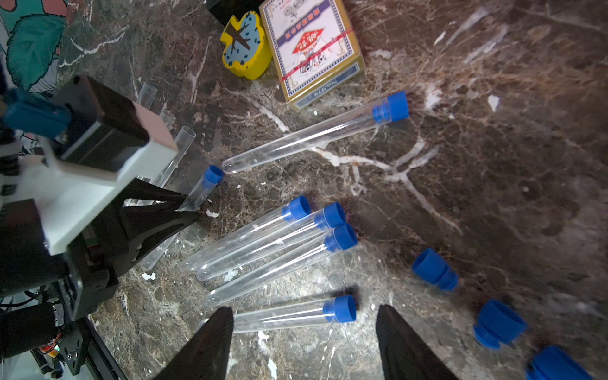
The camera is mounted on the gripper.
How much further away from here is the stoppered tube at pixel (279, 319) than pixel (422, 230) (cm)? 4.3 cm
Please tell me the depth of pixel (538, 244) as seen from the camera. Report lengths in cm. 10.9 cm
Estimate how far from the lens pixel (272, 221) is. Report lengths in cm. 18.0 cm
